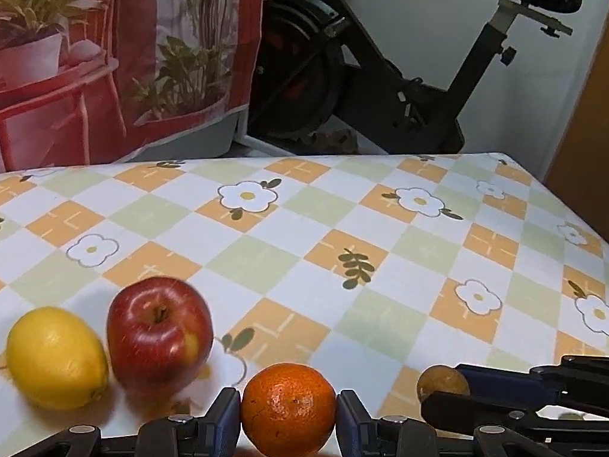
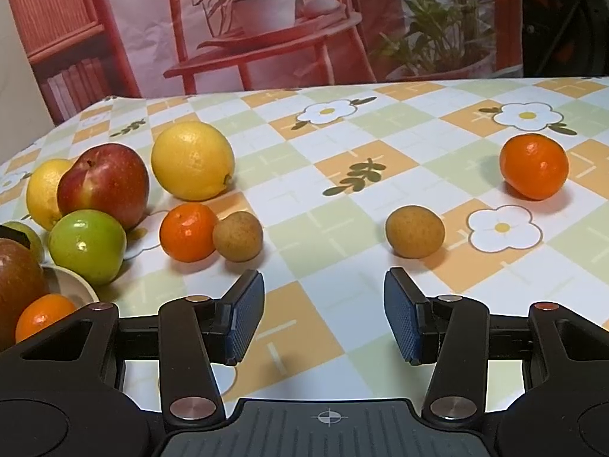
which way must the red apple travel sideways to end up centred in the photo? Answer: right
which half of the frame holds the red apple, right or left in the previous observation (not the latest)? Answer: left
